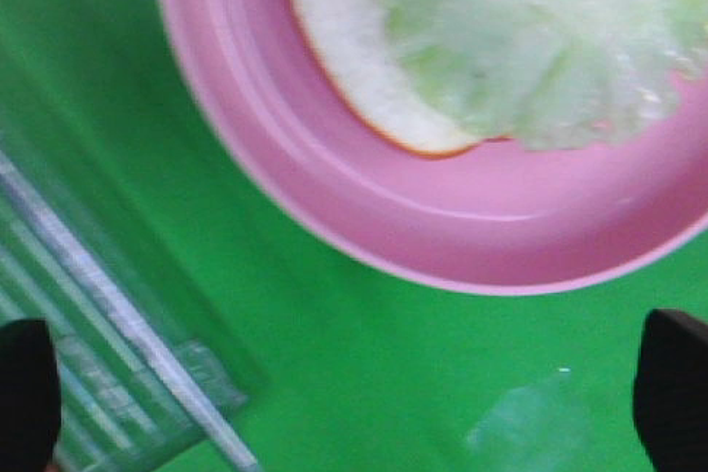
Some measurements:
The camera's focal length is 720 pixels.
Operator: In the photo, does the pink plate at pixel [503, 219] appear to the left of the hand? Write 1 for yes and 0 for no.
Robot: 0
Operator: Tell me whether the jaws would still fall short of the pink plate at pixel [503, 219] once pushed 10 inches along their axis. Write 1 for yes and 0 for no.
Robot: 0
